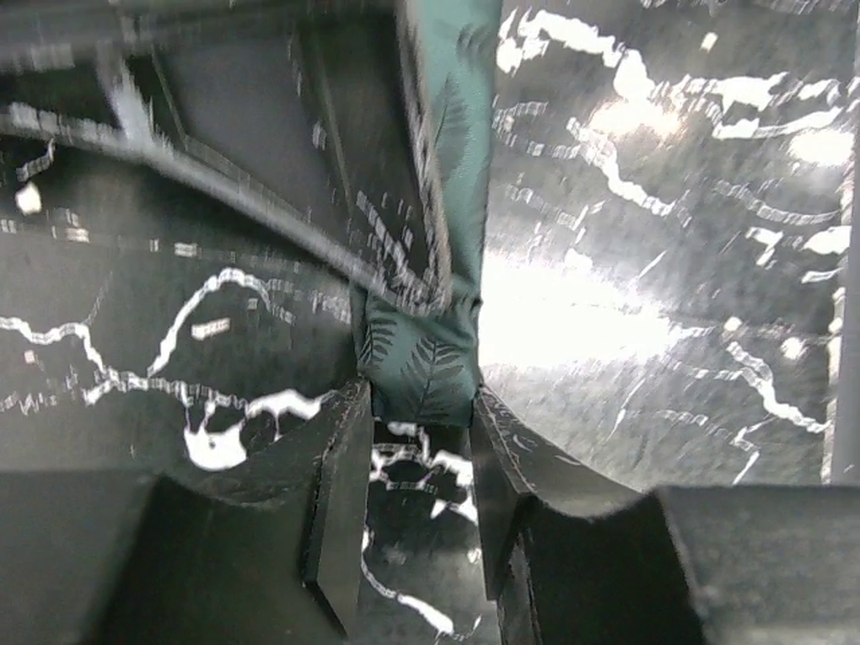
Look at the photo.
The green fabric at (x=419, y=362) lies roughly 10 millimeters from the fingertips.
